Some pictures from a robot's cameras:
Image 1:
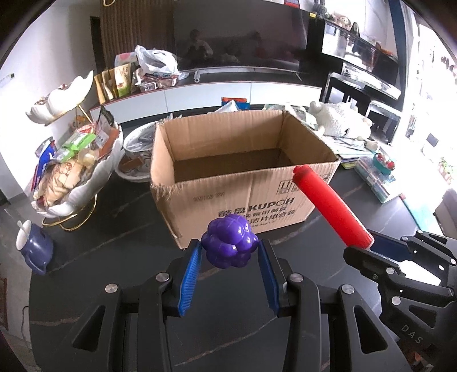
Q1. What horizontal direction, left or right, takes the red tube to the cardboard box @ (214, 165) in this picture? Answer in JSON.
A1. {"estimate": "left"}

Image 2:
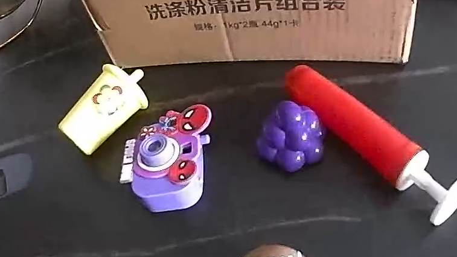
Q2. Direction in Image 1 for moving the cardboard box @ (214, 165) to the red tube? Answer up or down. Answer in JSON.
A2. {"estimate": "down"}

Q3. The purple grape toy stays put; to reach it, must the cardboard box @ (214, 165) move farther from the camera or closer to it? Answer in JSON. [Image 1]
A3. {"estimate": "closer"}

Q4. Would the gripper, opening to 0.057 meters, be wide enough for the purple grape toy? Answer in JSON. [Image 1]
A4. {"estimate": true}

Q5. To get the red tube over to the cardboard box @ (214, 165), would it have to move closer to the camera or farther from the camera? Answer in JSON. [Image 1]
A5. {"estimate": "farther"}

